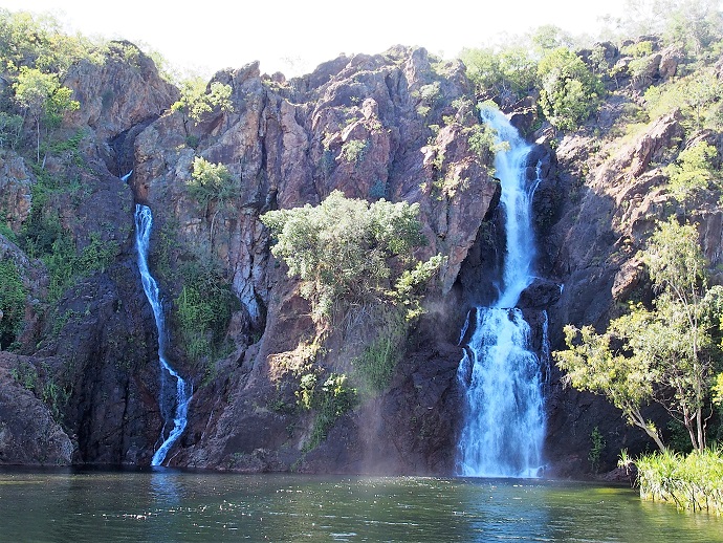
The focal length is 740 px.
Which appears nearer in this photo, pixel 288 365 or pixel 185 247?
pixel 288 365

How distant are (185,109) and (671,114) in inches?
1418

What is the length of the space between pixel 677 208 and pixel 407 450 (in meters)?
21.3

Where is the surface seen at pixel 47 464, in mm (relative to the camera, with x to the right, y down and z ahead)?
(-15682, 9661, 36750)

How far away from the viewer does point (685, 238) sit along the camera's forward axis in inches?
1351

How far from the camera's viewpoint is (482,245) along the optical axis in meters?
49.6

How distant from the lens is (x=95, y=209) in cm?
5166

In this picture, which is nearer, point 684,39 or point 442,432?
point 442,432

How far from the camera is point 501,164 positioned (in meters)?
55.2

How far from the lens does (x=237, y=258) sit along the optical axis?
51.9 m

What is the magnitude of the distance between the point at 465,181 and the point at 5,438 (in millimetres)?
30952

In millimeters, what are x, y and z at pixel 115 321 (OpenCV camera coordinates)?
(-15087, 3056, 45156)

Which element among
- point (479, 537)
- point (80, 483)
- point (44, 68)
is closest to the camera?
point (479, 537)

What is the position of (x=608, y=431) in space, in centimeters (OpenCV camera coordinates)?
(1305, 845, 3891)

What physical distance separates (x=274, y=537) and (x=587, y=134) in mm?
46362

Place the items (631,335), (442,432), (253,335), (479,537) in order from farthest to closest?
1. (253,335)
2. (442,432)
3. (631,335)
4. (479,537)

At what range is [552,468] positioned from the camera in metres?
39.0

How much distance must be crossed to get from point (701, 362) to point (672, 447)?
696 centimetres

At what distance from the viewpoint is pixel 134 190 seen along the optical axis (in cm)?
5541

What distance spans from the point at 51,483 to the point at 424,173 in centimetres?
3244

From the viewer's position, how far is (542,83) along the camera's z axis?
6481cm

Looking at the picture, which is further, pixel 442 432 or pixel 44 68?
pixel 44 68

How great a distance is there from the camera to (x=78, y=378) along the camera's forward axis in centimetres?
4209
